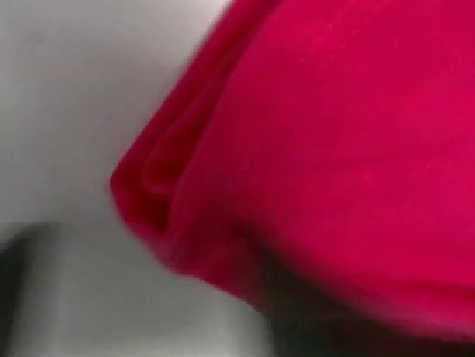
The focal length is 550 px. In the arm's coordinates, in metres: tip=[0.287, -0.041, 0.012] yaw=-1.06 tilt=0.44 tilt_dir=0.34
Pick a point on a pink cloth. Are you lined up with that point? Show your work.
Pink cloth: pixel (397, 110)
Going straight down, the gripper lands at: (139, 237)
Offset right in the picture ≈ 0.065 m
Offset up in the picture ≈ 0.035 m
Picture right, in the arm's axes = (cos(yaw), sin(yaw)) = (cos(-1.06), sin(-1.06)) = (0.489, -0.872)
Picture up, in the arm's axes = (-sin(yaw), cos(yaw)) = (0.872, 0.489)
Move = offset right · picture right + offset up · picture up = 0.065 · (0.489, -0.872) + 0.035 · (0.872, 0.489) = (0.062, -0.040) m
Target = tip + move = (0.287, -0.041) + (0.062, -0.040) = (0.349, -0.081) m
Length of the move = √(0.062² + (-0.040)²) = 0.074 m
Lined up (within 0.02 m)? 0.074 ≥ 0.02, so no
